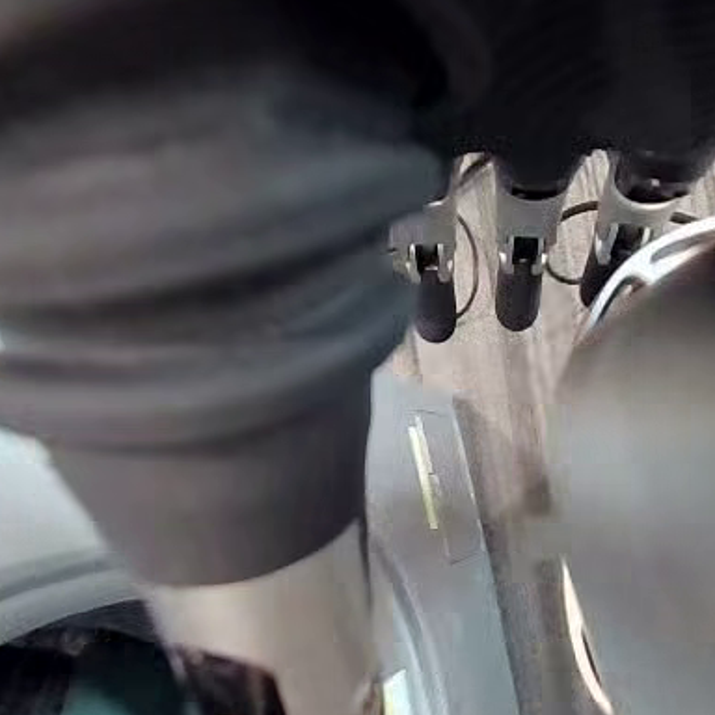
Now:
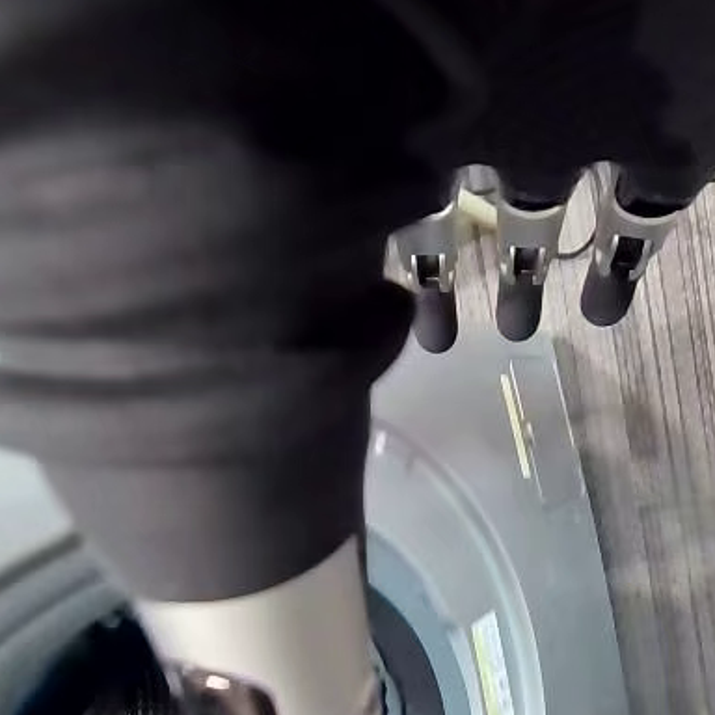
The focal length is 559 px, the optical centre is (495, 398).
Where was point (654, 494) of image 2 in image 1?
[547, 550]
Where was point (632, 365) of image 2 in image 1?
[525, 425]
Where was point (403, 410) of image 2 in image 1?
hidden
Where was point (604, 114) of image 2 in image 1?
on the gripper
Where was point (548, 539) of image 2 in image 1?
[453, 593]
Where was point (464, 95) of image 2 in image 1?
on the gripper
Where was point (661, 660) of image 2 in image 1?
out of view
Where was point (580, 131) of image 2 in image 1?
on the gripper
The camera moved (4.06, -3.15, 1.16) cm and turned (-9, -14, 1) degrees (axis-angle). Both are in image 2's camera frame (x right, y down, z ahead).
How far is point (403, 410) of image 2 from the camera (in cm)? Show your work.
Same point in image 1: hidden, so can't triangulate
Depth by eye ≈ 36.8 cm
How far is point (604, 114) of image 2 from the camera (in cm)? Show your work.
Same point in image 1: it moves with the camera, so can't triangulate
Depth by eye ≈ 7.5 cm
